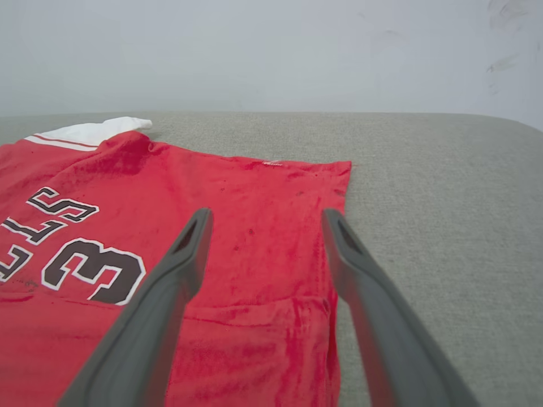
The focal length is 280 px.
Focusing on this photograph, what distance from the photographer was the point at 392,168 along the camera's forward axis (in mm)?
292

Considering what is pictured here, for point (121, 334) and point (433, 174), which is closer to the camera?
point (121, 334)

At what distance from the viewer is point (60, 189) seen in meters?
0.264

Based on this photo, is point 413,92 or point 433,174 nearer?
point 433,174

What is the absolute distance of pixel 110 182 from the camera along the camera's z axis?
0.280 m

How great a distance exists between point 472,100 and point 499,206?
0.379m

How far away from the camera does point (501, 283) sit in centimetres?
19.6

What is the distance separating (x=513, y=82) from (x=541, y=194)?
0.362m

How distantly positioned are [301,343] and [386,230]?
118mm

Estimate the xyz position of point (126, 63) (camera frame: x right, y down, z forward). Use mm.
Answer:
(-291, -282, 535)

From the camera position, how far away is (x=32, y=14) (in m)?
0.485

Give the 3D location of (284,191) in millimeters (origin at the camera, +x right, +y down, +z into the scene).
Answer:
(12, -12, 260)

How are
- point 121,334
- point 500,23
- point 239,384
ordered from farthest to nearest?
1. point 500,23
2. point 239,384
3. point 121,334

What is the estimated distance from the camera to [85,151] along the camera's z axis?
0.991 ft

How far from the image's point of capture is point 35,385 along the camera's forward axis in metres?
0.154

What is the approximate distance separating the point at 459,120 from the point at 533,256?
0.234m

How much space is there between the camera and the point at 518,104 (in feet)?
1.692

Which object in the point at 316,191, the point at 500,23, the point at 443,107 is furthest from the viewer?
the point at 443,107

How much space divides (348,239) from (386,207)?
0.579 ft

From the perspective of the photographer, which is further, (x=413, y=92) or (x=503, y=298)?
(x=413, y=92)

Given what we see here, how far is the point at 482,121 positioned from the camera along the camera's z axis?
0.375 meters

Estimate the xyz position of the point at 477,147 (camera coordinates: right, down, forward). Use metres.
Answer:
(0.238, -0.065, 0.319)

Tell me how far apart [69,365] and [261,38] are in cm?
52.2
